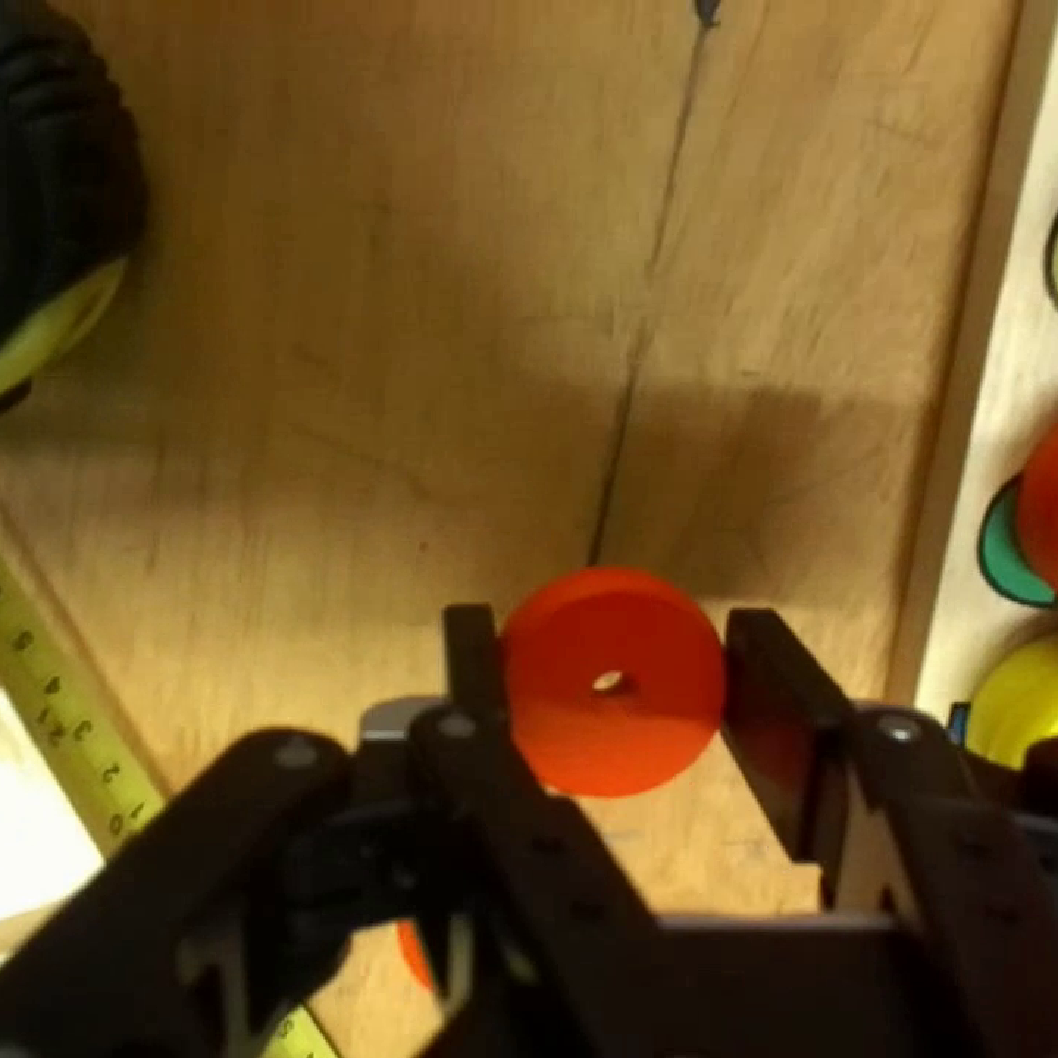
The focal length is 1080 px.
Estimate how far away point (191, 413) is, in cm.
18.0
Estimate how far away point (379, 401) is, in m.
0.179
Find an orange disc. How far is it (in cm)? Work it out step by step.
Pixel: (620, 733)
Opposite edges: (599, 567), (632, 796)
Size in pixels = sqrt((632 - 599)^2 + (796 - 567)^2) = 231 px
Actual size: about 3.6 cm
Depth = focal length * actual size / size in pixels = 1080 * 3.6 / 231 = 16.8 cm
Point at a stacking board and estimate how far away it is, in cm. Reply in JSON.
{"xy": [1032, 375], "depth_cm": 16.7}
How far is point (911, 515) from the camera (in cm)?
18.6
